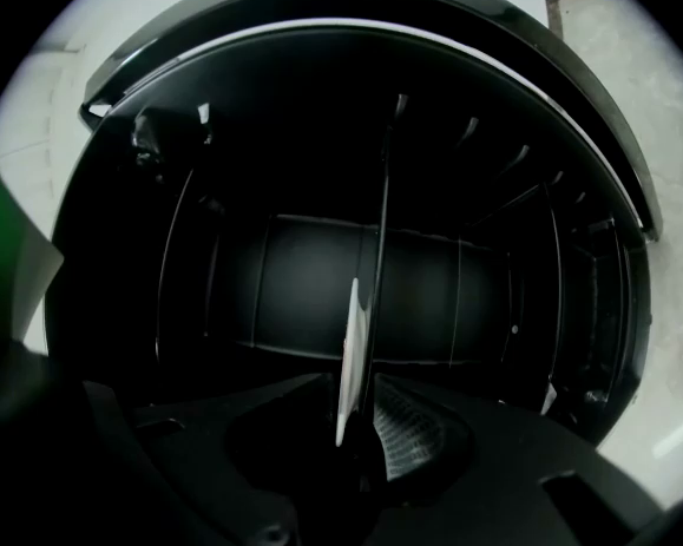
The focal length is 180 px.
Could you work out the distance between the surface at x=290, y=339 and the surface at x=484, y=302 in cm? No need to be exact. Answer: 47 cm
How far is the surface at x=340, y=310 from me, looking through this camera in cm? No need to be exact. Answer: 37 cm
Estimate depth: the surface at x=290, y=339. I need it in cm. No need to be exact. Answer: 36 cm
I'd like the distance from the camera to the surface at x=261, y=301. I need it in cm. No need to be exact. Answer: 37 cm
i need the depth for the surface at x=361, y=271
I need it in cm. No need to be exact. Answer: 37 cm
Please tell me the depth of the surface at x=415, y=282 as seen from the camera. I need it in cm. No need to be exact. Answer: 37 cm
